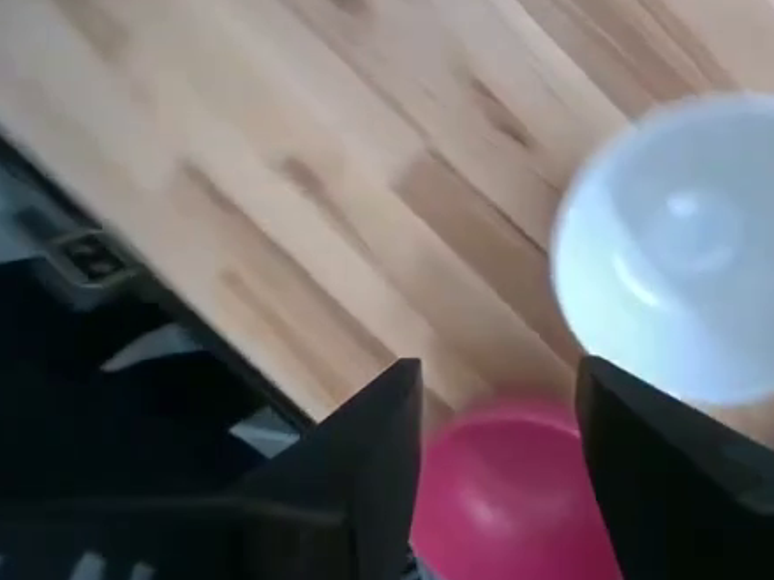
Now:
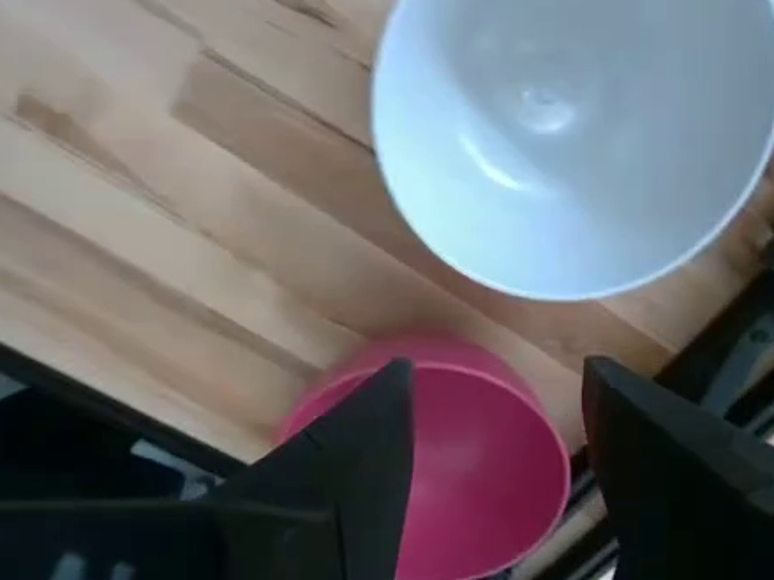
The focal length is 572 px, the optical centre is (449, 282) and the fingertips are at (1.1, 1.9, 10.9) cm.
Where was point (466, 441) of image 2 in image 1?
[562, 492]
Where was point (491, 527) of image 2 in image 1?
[570, 574]
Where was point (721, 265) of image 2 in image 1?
out of view
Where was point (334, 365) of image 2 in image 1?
[463, 407]
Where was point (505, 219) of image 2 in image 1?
[637, 328]
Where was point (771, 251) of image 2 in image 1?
out of view
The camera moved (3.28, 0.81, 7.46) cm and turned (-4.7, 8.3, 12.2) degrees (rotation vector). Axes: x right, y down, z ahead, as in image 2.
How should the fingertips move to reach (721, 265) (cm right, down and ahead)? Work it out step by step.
In image 1: out of view, so can't triangulate
Depth ≈ 31.7 cm
Right of the camera = (x - centre x) × depth / focal length = (721 - 449) × 31.7 / 572 = 15.1 cm
Down from the camera = (y - centre y) × depth / focal length = (265 - 282) × 31.7 / 572 = -0.9 cm
Offset = (right, down, depth) - fingertips = (15.1, -0.9, 31.7) - (1.1, 1.9, 10.9) = (14.0, -2.8, 20.8) cm
Would closing now pinch that exact spot? no
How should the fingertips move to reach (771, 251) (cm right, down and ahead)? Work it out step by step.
In image 1: out of view, so can't triangulate
Depth ≈ 28.8 cm
Right of the camera = (x - centre x) × depth / focal length = (771 - 449) × 28.8 / 572 = 16.2 cm
Down from the camera = (y - centre y) × depth / focal length = (251 - 282) × 28.8 / 572 = -1.6 cm
Offset = (right, down, depth) - fingertips = (16.2, -1.6, 28.8) - (1.1, 1.9, 10.9) = (15.1, -3.5, 17.9) cm
Would closing now pinch that exact spot? no
